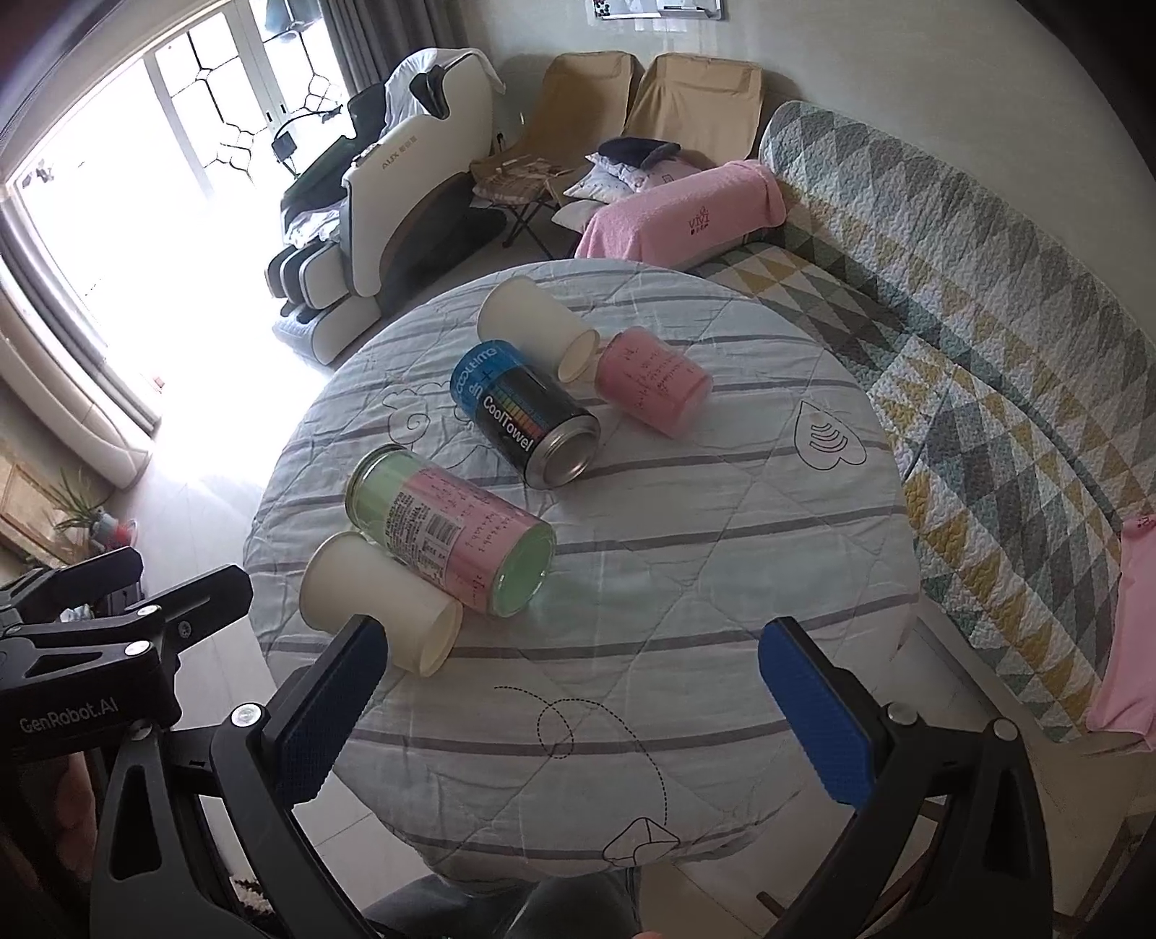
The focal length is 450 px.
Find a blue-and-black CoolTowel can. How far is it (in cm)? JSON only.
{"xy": [528, 416], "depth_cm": 28.3}
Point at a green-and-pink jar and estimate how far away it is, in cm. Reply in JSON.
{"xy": [456, 531], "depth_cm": 24.1}
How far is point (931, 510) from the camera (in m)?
0.599
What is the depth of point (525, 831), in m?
0.207
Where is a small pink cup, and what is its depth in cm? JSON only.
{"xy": [651, 380], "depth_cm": 29.3}
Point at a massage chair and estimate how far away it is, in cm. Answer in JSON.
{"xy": [384, 203], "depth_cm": 126.7}
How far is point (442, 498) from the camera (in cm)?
25.5
